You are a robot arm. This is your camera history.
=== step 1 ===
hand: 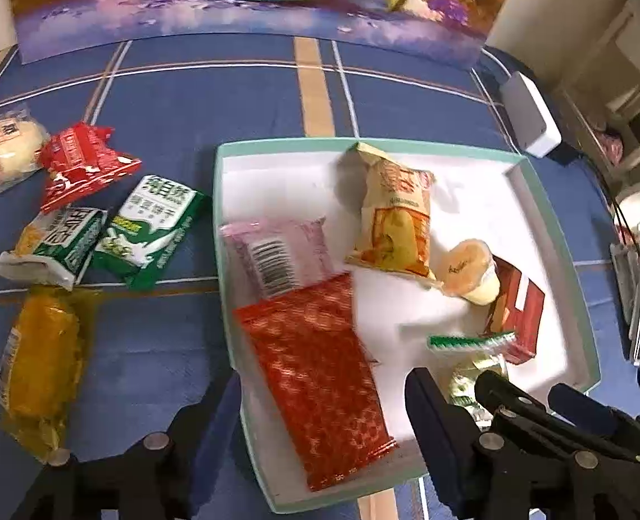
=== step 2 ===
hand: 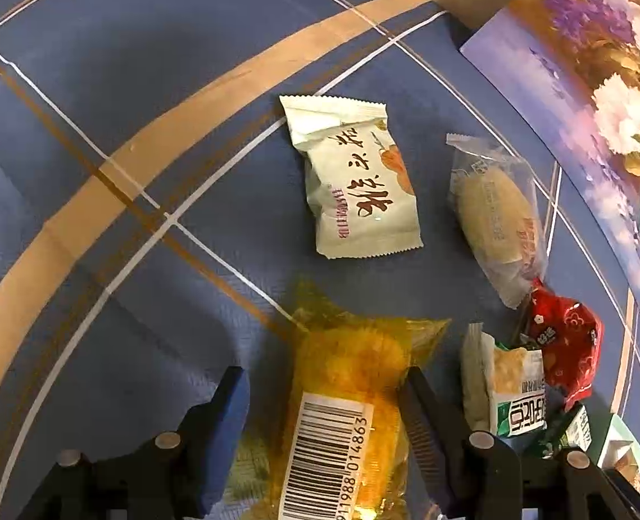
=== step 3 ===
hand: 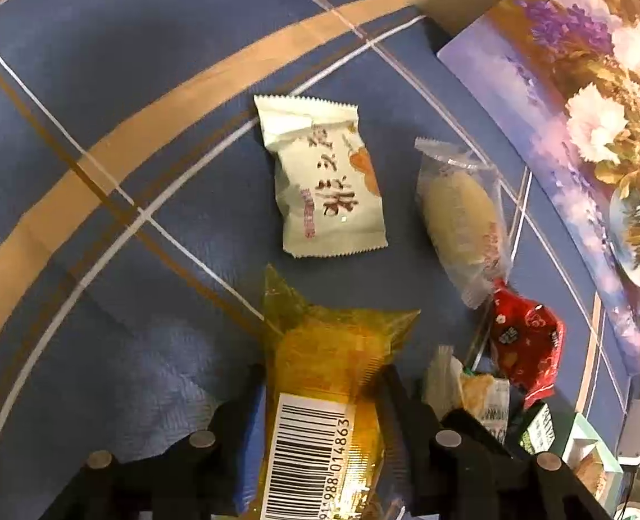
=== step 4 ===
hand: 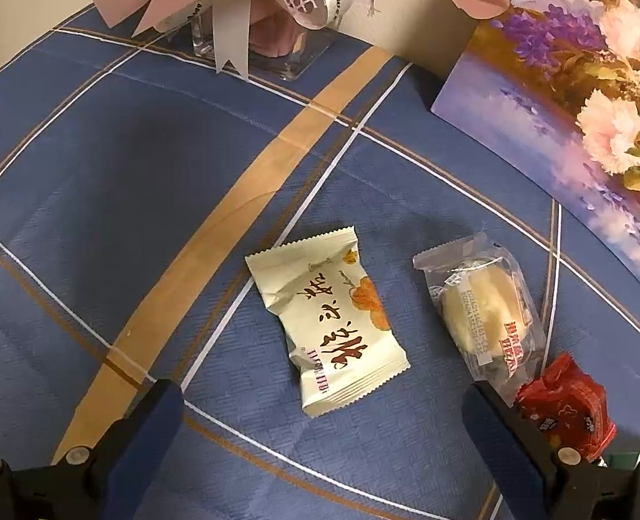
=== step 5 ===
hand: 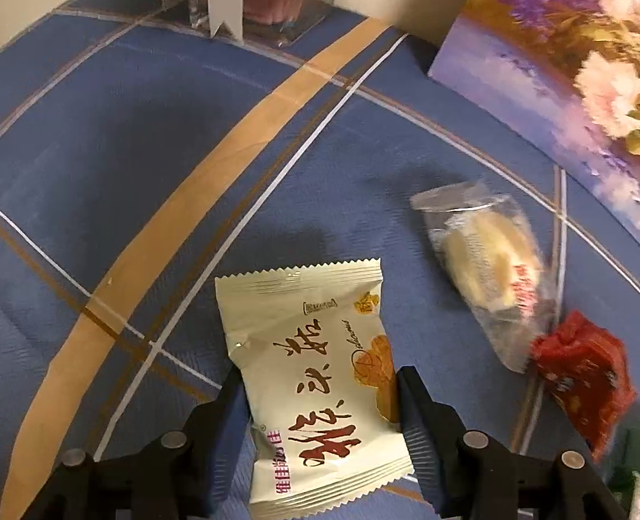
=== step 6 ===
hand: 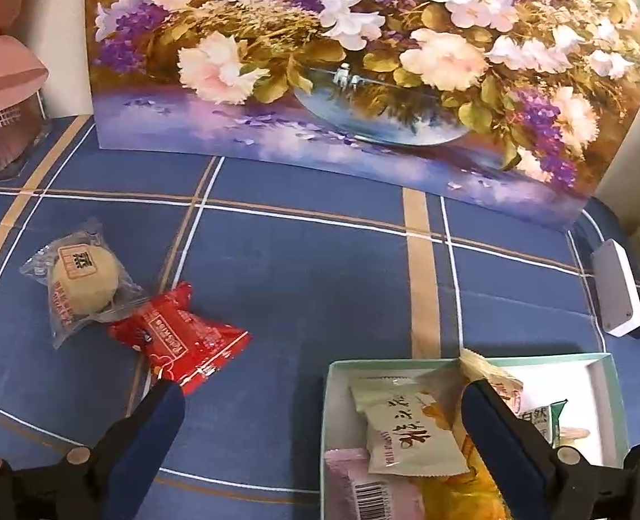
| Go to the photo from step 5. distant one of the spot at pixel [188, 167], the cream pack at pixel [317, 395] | spot at pixel [188, 167] |
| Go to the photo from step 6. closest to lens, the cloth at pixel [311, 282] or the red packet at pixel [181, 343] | red packet |
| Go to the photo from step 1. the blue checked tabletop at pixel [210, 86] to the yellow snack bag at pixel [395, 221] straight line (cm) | 21.5 |
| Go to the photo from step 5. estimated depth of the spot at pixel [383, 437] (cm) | 10.0 |
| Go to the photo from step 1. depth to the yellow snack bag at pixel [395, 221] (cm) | 21.6 |
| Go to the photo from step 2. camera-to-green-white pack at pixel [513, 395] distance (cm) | 14.8 |
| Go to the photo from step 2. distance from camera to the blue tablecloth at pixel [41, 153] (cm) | 12.0 |
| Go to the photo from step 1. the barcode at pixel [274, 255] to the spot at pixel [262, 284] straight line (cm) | 1.8 |
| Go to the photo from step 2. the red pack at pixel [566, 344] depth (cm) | 16.6 |
